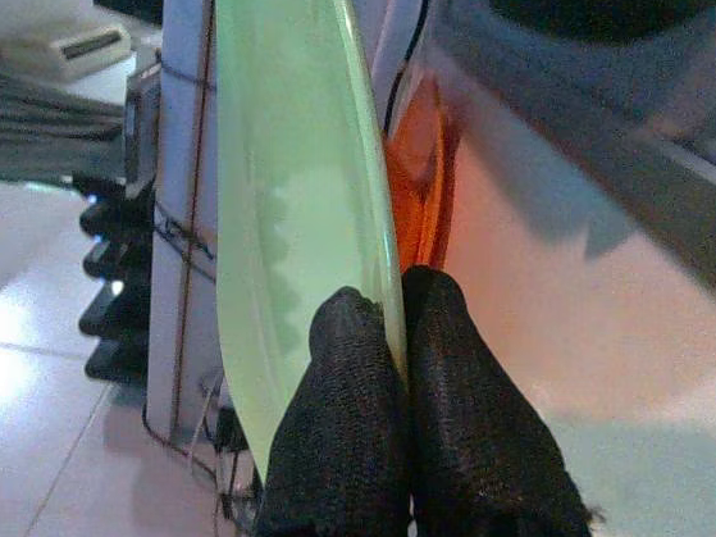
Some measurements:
- shallower of pixel (99, 327) and pixel (701, 36): Pixel (701, 36)
- farther item, pixel (423, 301) vs pixel (574, 272): Pixel (574, 272)
- distance camera to pixel (707, 250): 11.6 centimeters
- straight-line distance pixel (621, 373) to pixel (707, 250): 4.0 centimeters
- nearer to lens (pixel (456, 227) / pixel (621, 373)): Pixel (621, 373)
- measured distance pixel (701, 36) to pixel (423, 301): 11.9 centimeters
